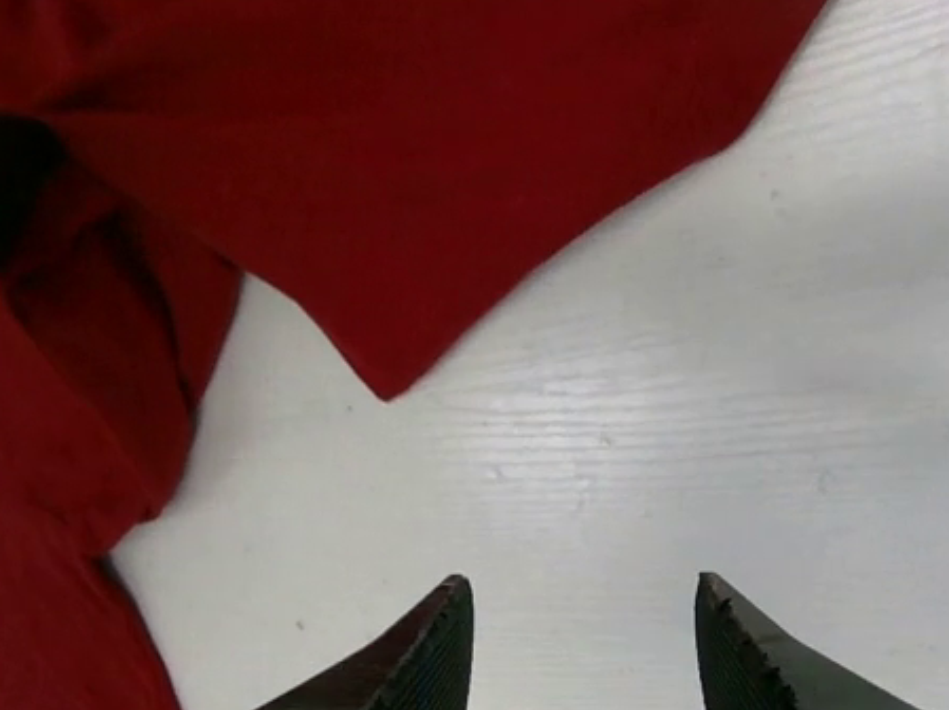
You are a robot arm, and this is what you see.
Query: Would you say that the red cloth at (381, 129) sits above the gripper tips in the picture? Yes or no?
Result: yes
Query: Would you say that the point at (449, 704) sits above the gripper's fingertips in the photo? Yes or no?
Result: no
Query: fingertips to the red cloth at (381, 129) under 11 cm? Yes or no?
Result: no
